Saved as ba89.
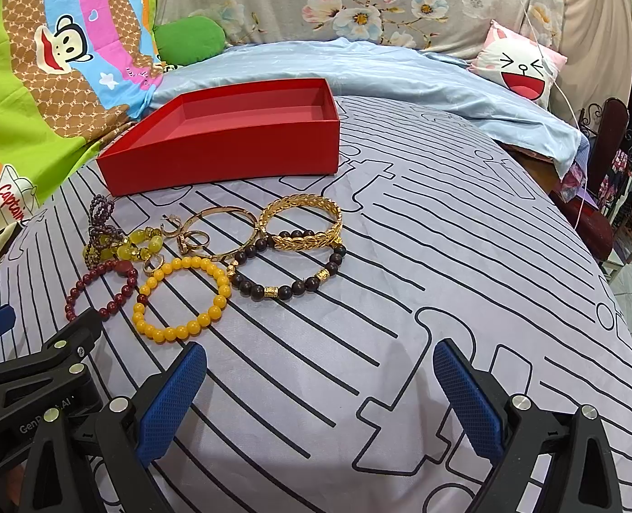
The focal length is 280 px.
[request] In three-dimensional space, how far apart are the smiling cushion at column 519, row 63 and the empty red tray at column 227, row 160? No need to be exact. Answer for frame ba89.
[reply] 1217 millimeters.
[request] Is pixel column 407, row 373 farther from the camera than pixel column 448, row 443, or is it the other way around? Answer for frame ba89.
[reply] Pixel column 407, row 373.
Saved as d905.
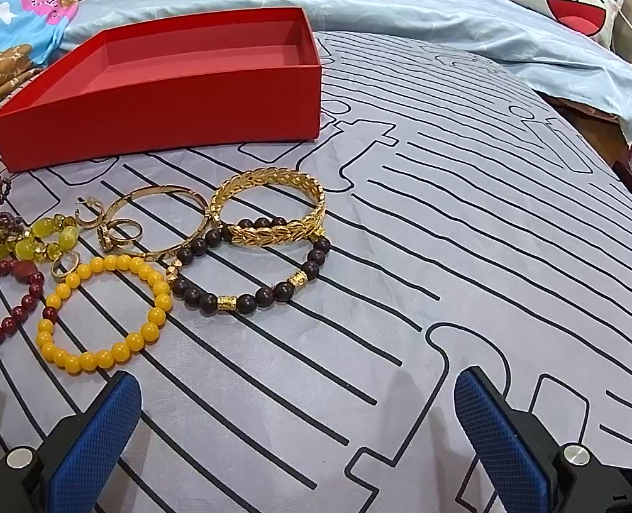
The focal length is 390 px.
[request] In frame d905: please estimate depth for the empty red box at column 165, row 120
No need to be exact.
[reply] 221 millimeters.
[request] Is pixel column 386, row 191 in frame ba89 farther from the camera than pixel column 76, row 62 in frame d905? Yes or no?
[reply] No.
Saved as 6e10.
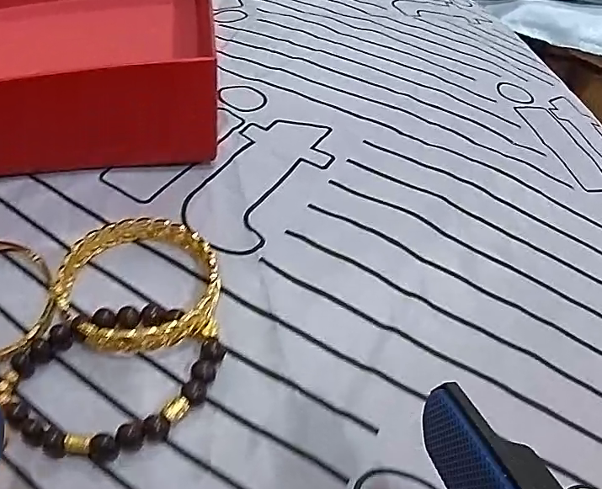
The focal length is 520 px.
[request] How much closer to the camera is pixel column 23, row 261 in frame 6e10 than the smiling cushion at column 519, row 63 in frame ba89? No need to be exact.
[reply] 515 millimeters.
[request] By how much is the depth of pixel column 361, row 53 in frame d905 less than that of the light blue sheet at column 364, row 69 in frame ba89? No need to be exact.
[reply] 162 millimeters.
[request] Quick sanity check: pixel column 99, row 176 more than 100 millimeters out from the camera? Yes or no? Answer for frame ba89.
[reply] Yes.
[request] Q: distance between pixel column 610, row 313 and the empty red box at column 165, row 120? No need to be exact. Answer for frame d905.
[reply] 277 millimeters.
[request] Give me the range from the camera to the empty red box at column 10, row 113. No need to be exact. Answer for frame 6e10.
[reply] 185 millimeters.
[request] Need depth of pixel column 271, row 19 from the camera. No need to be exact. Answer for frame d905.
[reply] 380 millimeters.
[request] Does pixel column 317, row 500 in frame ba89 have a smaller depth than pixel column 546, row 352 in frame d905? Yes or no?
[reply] Yes.
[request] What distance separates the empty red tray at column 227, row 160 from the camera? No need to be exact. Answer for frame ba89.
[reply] 228 millimeters.
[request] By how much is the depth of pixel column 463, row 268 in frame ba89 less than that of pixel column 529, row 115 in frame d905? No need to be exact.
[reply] 134 millimeters.
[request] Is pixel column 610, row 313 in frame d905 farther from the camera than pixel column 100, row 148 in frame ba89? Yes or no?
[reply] No.
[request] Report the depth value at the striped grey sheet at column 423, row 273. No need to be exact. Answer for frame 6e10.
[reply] 197 millimeters.
